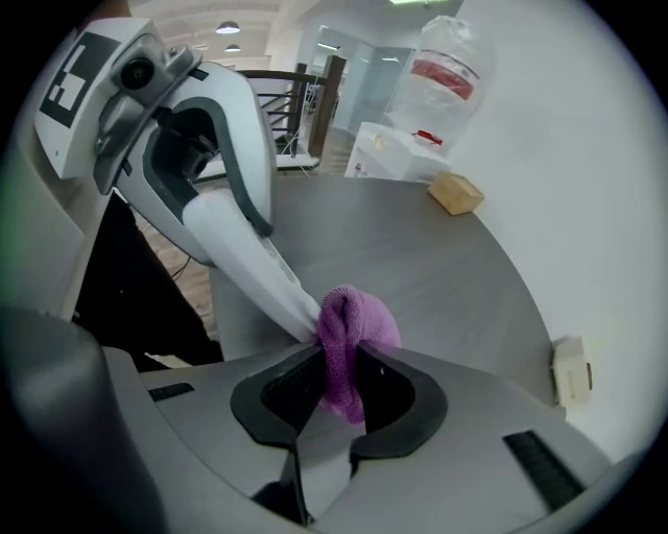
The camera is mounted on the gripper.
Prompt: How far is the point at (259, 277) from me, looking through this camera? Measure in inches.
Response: 2.8 inches.

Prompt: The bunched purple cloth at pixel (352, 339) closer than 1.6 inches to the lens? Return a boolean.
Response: false

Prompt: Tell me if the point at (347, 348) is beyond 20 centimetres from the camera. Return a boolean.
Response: false

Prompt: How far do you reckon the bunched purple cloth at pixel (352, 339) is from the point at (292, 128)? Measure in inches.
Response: Approximately 80.8 inches.

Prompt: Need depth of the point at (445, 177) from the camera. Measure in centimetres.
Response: Its depth is about 37.1 centimetres.

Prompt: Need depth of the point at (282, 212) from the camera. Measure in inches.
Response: It's 8.9 inches away.

